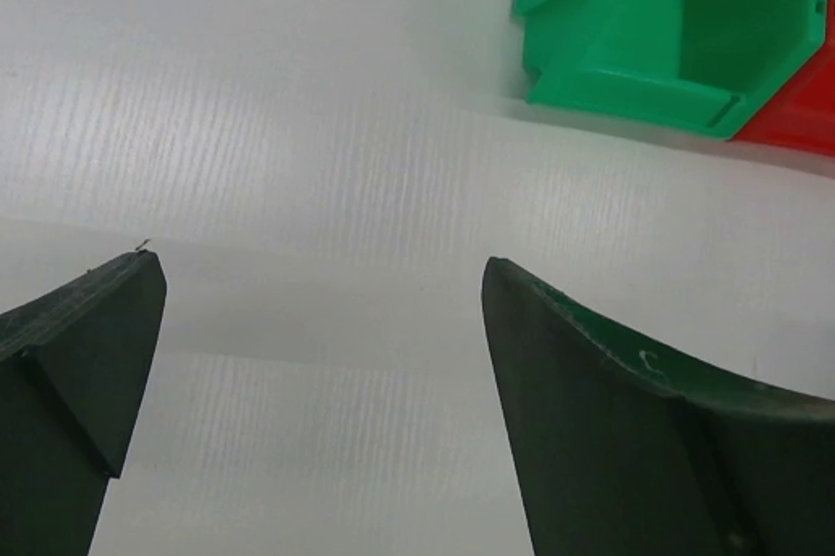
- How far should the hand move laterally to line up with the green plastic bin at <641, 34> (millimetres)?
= right 169
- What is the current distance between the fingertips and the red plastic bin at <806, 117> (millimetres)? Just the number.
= 308
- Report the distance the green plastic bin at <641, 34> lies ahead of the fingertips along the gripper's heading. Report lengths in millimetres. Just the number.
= 210
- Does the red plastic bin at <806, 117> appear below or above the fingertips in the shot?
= above
